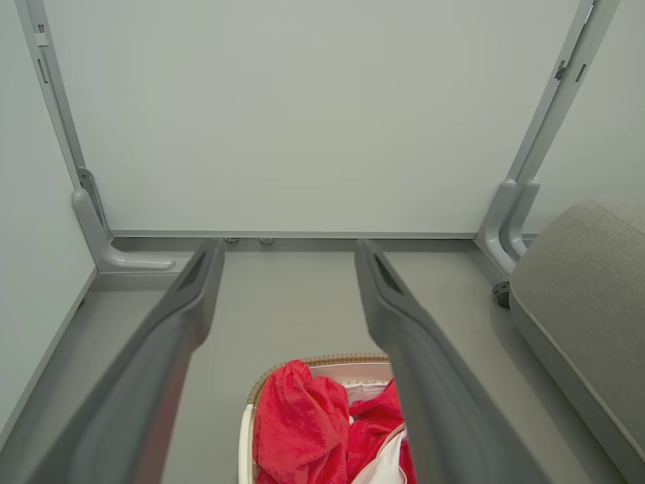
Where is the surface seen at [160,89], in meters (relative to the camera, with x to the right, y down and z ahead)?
(-0.302, -0.289, 0.571)

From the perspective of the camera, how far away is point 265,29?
0.55m

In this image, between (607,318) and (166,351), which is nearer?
(166,351)

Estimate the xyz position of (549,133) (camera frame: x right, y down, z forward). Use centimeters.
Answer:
(51.7, -24.9, 79.3)

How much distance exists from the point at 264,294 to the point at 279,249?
16.9 cm

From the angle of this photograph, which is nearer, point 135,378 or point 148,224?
point 135,378

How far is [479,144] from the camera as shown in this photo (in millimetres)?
773

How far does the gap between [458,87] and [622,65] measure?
1.192 feet

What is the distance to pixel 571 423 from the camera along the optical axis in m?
0.61

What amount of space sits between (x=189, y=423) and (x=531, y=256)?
0.67 metres

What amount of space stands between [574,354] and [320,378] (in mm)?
417

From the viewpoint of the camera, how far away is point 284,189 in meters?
0.75

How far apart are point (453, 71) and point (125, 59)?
62.4 centimetres

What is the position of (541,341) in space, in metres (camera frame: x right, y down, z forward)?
(0.393, 0.179, 0.635)

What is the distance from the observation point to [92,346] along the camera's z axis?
0.58 metres

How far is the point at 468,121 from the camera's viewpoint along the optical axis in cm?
73.4

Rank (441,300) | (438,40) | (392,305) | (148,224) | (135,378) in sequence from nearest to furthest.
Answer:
(135,378) → (392,305) → (438,40) → (148,224) → (441,300)

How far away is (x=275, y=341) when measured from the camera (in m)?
0.65

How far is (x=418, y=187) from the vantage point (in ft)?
2.67

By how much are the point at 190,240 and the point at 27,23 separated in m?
0.53

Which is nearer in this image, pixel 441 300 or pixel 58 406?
pixel 58 406

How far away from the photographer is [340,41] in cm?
59.0

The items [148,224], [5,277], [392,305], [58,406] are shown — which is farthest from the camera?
[148,224]
